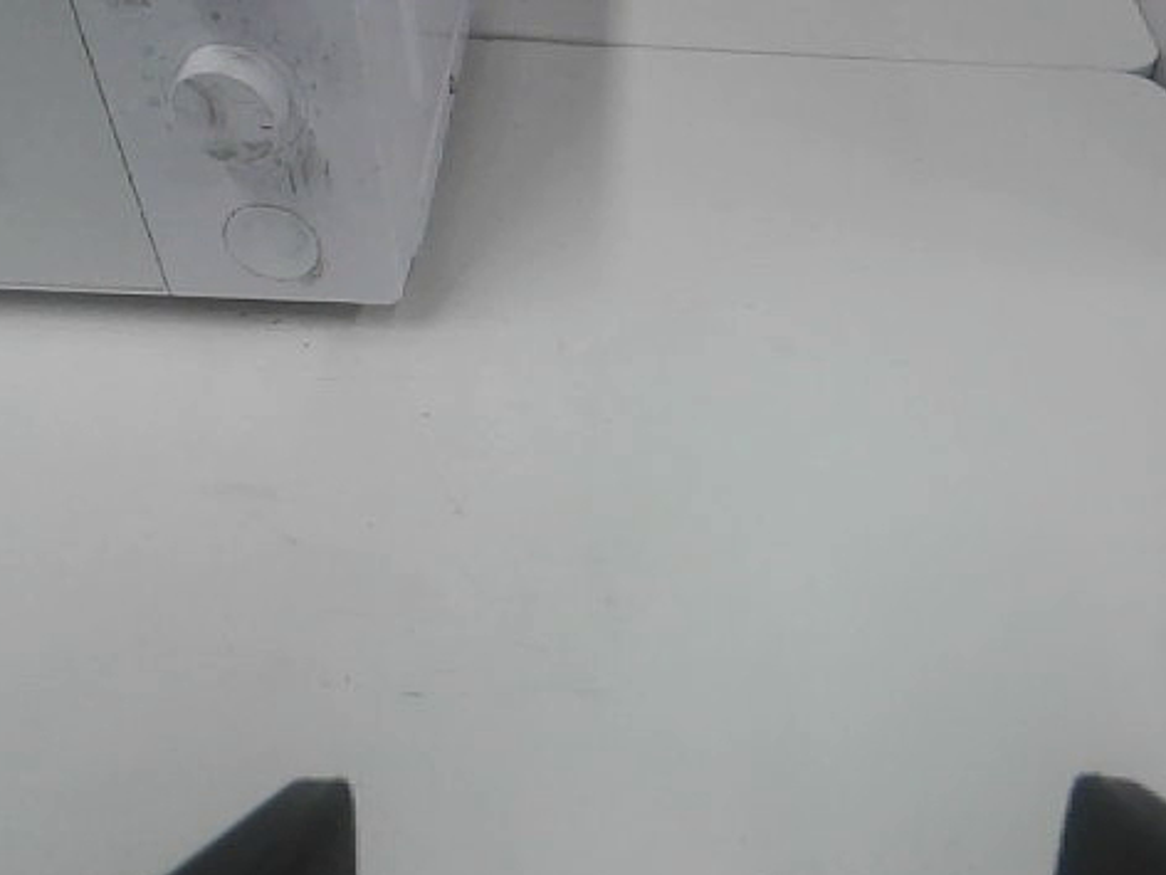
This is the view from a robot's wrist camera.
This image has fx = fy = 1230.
To fit around the round door button at (270, 240), the fingers should spread 36 mm.
The 3D distance between the microwave at (122, 147) and the round door button at (270, 240) comes to 58 mm.
The scene depth at the microwave at (122, 147) is 449 mm.
